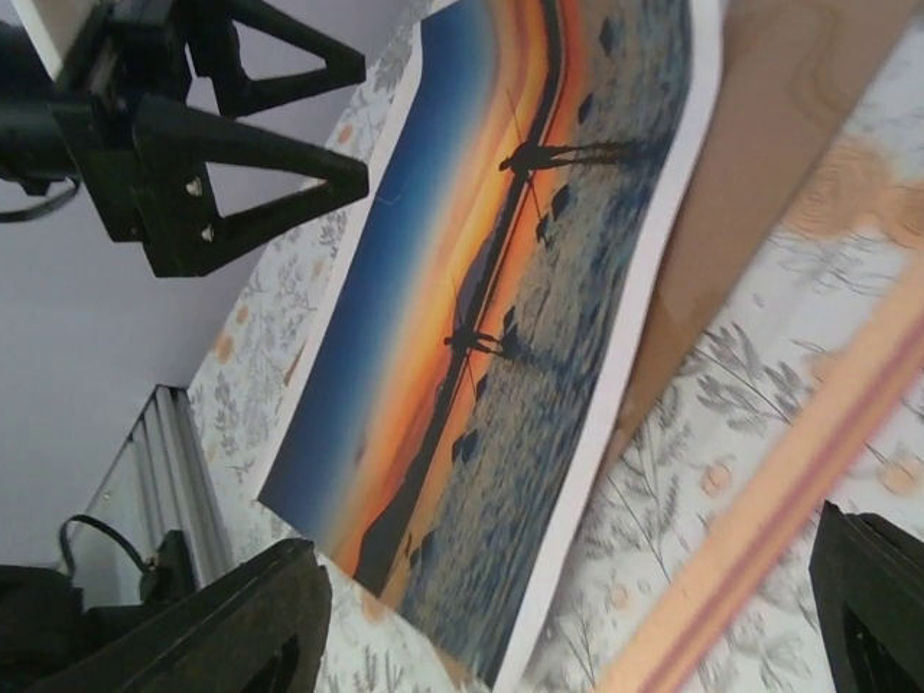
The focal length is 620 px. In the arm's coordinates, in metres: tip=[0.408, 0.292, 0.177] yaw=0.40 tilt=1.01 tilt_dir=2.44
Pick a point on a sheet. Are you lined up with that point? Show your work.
Sheet: at (428, 468)
Spot straight below the gripper: (849, 600)
Offset right in the picture: about -0.216 m
Offset up in the picture: about 0.074 m
Picture right, in the arm's axes = (cos(yaw), sin(yaw)) = (cos(0.40), sin(0.40)) = (0.921, 0.389)
Picture up, in the arm's axes = (-sin(yaw), cos(yaw)) = (-0.389, 0.921)
Move = offset right * picture right + offset up * picture up = -0.216 * (0.921, 0.389) + 0.074 * (-0.389, 0.921) = (-0.228, -0.016) m
Target = tip + move = (0.408, 0.292) + (-0.228, -0.016) = (0.180, 0.276) m
Length of the move = sqrt((-0.228)^2 + (-0.016)^2) = 0.229 m
Lined up (within 0.02 m)? 0.229 >= 0.02, so no
